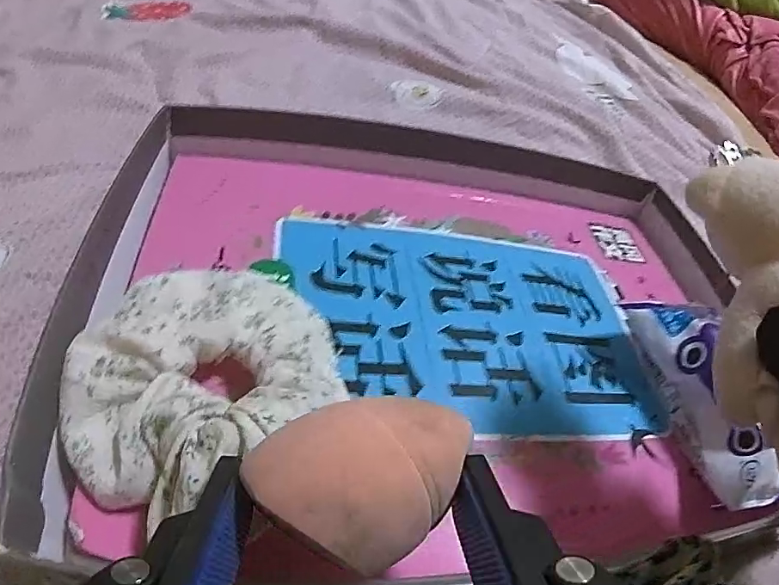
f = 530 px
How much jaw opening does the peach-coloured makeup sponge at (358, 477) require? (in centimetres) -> 3.6
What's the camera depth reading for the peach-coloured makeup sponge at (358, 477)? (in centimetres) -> 10.0
